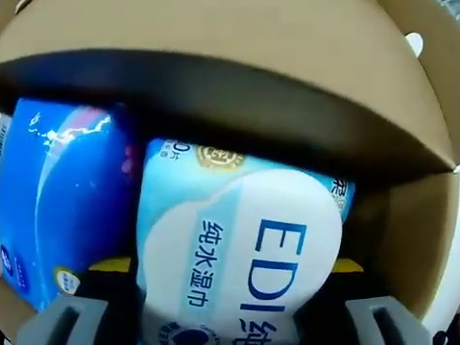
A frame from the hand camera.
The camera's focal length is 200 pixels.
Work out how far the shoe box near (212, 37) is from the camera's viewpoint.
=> 0.038 m
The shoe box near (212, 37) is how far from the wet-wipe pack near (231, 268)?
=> 0.070 m
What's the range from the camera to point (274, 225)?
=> 0.069 m
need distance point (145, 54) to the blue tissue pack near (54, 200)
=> 0.073 m
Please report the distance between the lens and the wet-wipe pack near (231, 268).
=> 0.066 m
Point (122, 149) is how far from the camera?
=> 0.078 m
